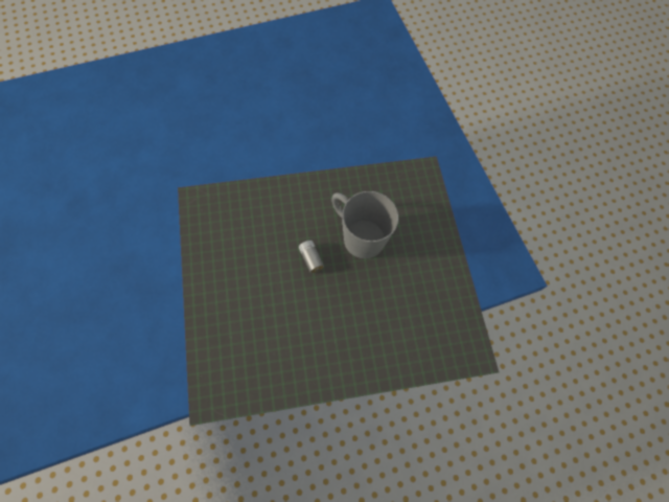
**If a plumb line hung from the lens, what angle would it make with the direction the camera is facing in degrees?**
22°

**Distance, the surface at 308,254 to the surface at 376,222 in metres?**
0.14 meters

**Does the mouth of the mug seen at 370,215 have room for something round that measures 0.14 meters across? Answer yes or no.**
no

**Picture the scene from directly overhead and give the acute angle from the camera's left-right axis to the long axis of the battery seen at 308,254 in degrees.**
66°

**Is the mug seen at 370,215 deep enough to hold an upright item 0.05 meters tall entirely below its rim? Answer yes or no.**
yes

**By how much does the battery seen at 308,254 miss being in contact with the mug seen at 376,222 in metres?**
0.05 meters

